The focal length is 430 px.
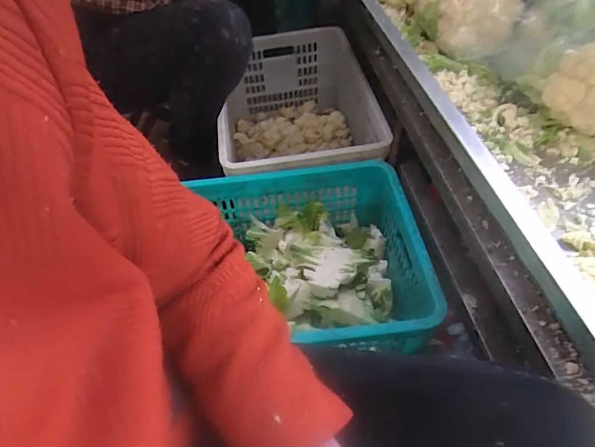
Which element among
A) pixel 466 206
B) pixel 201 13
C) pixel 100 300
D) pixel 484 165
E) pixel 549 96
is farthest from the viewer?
pixel 201 13

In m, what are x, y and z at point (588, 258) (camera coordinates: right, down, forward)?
(0.336, 0.040, 0.502)

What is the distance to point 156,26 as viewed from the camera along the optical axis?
2.605ft

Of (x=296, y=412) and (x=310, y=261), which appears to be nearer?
(x=296, y=412)

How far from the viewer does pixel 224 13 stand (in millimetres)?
775

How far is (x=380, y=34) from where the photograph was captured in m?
0.79

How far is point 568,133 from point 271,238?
527 millimetres

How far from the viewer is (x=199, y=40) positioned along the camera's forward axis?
2.516 feet

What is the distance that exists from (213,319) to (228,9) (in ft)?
2.18

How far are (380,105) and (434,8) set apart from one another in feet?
0.66

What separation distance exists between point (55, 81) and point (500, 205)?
1.498 feet

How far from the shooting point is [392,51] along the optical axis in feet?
2.50

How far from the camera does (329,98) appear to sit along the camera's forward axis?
48.31 inches

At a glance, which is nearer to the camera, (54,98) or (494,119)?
(54,98)

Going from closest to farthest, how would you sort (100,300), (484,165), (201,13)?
(100,300), (484,165), (201,13)

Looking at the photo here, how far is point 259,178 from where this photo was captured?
81.8 cm

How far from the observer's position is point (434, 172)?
637 millimetres

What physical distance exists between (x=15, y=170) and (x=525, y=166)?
65.1 cm

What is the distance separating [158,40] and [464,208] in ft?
2.09

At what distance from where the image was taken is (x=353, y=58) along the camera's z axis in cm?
110.3

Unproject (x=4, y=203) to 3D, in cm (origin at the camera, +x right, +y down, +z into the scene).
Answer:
(-9.6, -0.7, 13.8)

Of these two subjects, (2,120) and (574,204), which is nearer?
(2,120)

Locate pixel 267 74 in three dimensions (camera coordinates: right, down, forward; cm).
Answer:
(-8.6, -42.2, 121.4)
